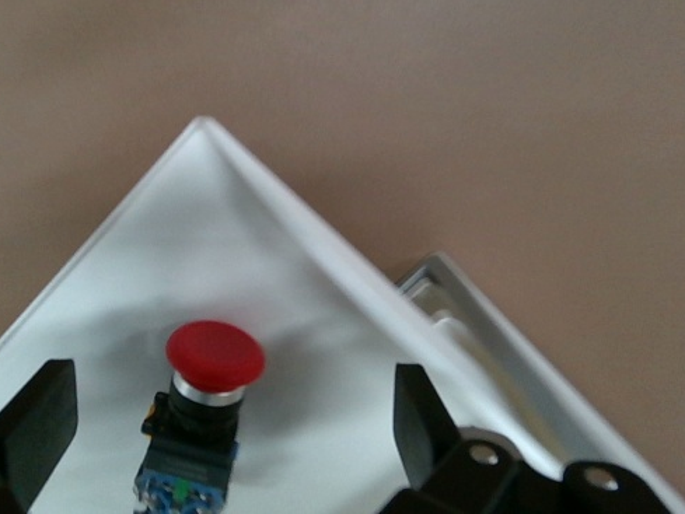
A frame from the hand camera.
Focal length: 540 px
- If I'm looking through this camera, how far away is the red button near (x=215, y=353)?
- ~20.4 cm
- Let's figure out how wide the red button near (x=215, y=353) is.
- ~3.6 cm
